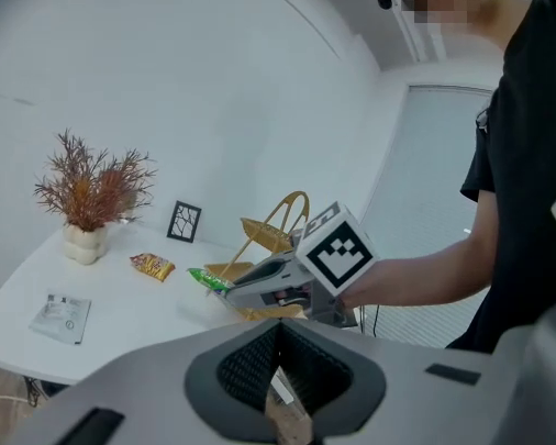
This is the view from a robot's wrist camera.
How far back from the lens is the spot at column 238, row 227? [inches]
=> 30.8 inches.
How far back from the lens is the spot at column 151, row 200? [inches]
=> 21.9 inches.
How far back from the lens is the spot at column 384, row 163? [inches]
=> 37.3 inches.
